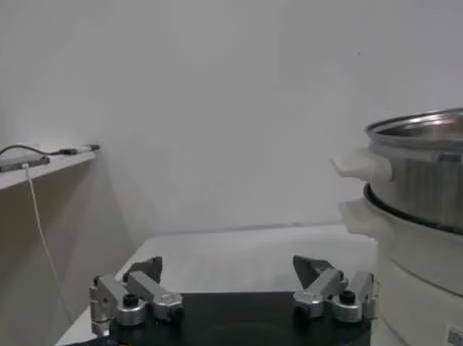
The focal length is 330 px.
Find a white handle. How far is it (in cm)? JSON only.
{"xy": [362, 165], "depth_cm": 31.3}
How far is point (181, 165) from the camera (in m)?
0.712
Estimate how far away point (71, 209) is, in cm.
79.3
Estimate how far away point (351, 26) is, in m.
0.583
